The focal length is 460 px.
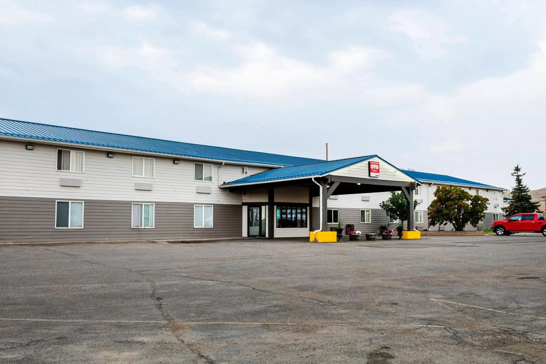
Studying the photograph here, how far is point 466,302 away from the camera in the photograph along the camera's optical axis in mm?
7426

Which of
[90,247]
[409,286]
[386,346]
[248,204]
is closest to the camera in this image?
[386,346]

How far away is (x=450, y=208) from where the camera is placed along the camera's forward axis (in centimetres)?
3425

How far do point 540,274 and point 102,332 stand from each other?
9.72 metres

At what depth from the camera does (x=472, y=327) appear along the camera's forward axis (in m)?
5.75

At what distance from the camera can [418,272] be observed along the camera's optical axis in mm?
11141

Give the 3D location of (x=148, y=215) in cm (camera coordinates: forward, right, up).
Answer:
(2470, -671, -179)

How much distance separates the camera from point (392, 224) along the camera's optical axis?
126 ft

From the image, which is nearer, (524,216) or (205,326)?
(205,326)

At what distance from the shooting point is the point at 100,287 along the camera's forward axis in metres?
8.73

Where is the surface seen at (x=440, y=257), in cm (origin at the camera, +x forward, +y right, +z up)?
(1478, 540, -243)

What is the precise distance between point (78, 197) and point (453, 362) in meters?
21.2

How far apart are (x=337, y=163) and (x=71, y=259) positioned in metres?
15.6

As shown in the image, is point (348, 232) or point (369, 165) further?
point (348, 232)

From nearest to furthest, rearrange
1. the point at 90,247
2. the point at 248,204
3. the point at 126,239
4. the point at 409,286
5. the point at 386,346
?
1. the point at 386,346
2. the point at 409,286
3. the point at 90,247
4. the point at 126,239
5. the point at 248,204

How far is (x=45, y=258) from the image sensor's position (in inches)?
555

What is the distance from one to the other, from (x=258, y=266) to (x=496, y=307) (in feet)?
21.7

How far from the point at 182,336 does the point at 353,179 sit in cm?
1989

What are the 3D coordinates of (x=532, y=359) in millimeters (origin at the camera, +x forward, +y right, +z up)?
(4453, 2516, -1718)

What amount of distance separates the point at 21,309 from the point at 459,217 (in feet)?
107

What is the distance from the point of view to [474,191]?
46031 mm

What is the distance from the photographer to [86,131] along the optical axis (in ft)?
86.5

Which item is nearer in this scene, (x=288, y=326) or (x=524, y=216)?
(x=288, y=326)
